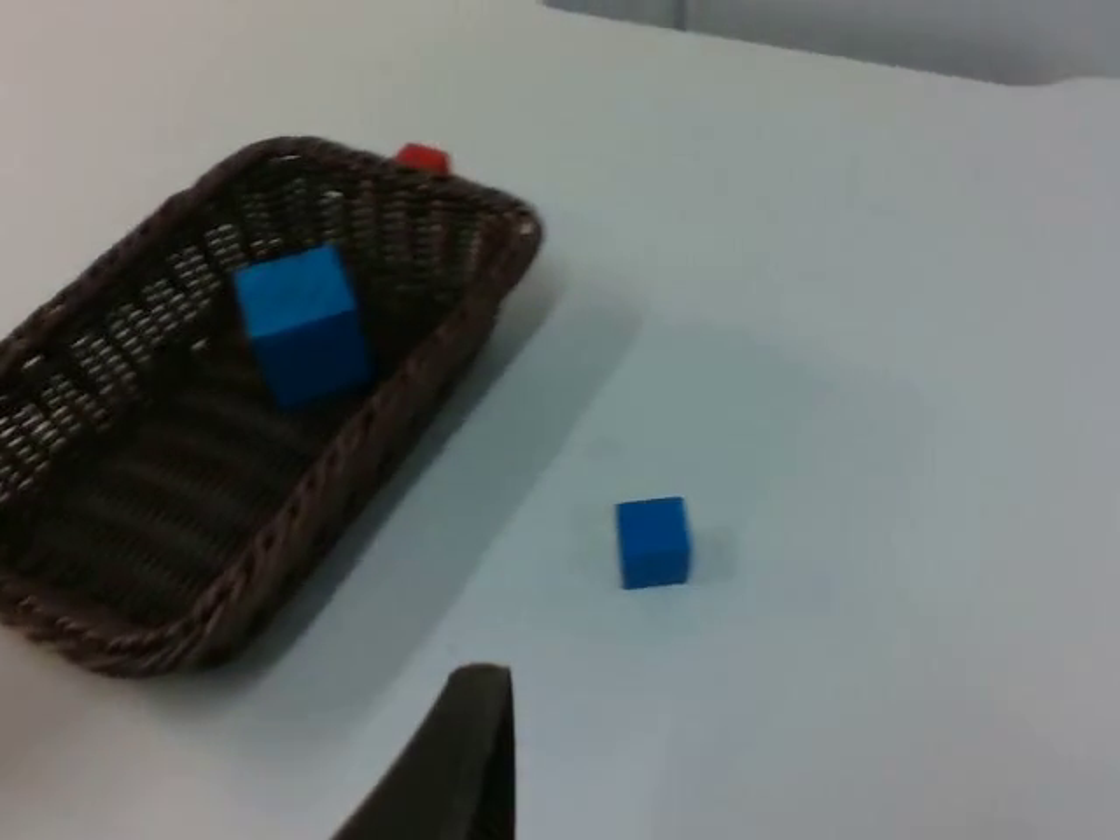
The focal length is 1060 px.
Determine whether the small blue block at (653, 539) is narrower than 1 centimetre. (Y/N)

N

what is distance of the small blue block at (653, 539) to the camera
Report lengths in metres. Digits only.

0.440

